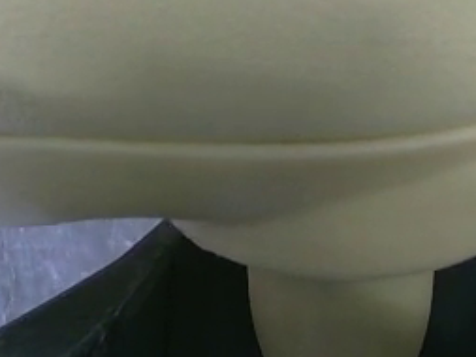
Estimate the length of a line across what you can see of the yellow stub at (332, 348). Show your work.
True size ≈ 2.2 cm
Opposite edges: (259, 346), (417, 351)
Size in pixels = √((417 − 259)² + (351 − 346)²) = 158 px
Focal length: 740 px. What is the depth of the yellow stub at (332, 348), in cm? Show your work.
Depth = focal length × true size / size in pixels = 740 × 2.2 / 158 = 10.3 cm
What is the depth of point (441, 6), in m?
0.063
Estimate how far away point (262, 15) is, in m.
0.062
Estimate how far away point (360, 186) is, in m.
0.075
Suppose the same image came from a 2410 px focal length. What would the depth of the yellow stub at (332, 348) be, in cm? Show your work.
Depth = focal length × true size / size in pixels = 2410 × 2.2 / 158 = 33.6 cm
